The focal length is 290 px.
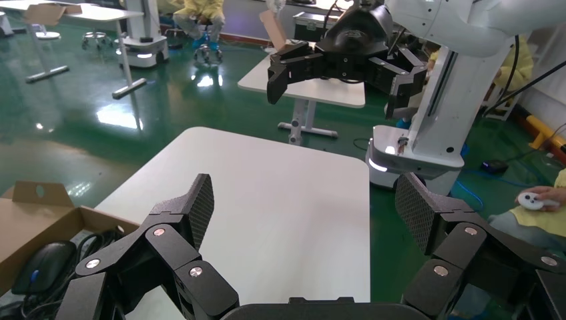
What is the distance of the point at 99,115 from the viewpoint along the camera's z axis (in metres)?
2.576

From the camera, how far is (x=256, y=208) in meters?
0.677

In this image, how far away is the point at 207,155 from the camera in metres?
0.850

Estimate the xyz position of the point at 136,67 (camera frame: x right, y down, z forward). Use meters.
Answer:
(-1.900, -1.250, 3.725)

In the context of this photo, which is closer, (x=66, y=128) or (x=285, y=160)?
(x=285, y=160)

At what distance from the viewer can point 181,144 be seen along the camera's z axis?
887mm

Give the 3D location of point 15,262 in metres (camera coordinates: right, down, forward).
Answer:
(-0.426, 0.157, 0.457)

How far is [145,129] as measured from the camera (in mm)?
2431

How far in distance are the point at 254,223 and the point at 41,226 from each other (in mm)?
385

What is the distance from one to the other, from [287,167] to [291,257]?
0.315m

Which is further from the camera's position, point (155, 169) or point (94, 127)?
point (94, 127)

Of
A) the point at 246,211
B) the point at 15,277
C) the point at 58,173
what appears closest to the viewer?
the point at 15,277

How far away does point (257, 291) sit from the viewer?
50.0 centimetres

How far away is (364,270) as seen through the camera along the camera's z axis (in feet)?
1.810

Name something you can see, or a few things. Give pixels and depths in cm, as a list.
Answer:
- box [37, 195]: 55.8 cm
- mouse [40, 263]: 46.2 cm

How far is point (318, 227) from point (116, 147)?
206.2 centimetres

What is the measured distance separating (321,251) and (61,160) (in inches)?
84.90

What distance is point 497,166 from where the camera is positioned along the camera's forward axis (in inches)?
94.59
